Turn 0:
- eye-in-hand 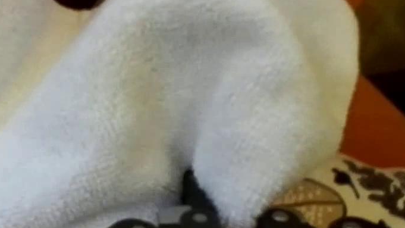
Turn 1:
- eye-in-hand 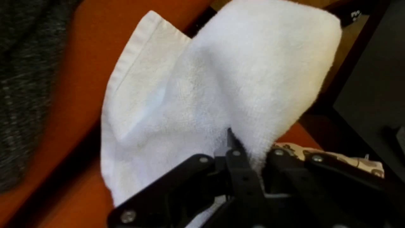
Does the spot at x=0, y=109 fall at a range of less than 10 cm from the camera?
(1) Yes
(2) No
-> (2)
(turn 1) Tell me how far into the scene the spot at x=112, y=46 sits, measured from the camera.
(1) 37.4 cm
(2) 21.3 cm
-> (2)
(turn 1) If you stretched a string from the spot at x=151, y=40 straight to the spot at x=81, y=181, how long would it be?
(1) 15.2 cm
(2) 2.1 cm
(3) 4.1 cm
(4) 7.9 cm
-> (1)
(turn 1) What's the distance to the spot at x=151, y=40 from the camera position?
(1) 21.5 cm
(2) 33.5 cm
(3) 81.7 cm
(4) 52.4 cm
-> (1)
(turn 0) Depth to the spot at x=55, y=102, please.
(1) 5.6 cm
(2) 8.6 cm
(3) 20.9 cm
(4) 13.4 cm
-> (4)
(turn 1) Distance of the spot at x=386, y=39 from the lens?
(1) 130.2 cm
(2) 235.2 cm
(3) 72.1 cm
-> (3)
